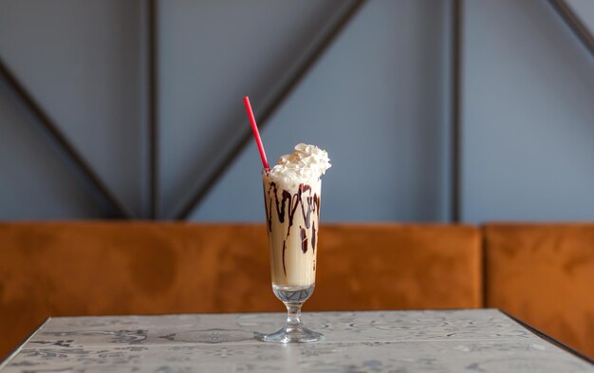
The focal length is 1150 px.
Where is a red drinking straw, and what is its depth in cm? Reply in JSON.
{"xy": [255, 132], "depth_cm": 133.2}
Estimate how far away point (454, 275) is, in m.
1.776
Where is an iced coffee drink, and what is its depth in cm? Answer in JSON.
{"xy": [293, 219], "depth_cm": 127.6}
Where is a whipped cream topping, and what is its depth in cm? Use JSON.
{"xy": [301, 165], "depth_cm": 128.7}
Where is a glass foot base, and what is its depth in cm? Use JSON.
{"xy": [292, 335], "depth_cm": 128.4}
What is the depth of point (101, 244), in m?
1.755
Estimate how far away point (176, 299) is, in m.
1.757
